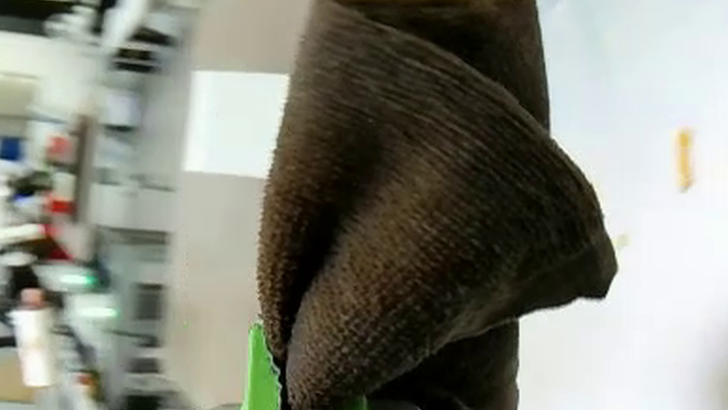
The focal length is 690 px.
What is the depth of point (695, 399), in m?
0.251
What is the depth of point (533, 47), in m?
0.121
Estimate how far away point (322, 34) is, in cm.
11.5
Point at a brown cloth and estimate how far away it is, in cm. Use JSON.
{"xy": [431, 219], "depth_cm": 10.7}
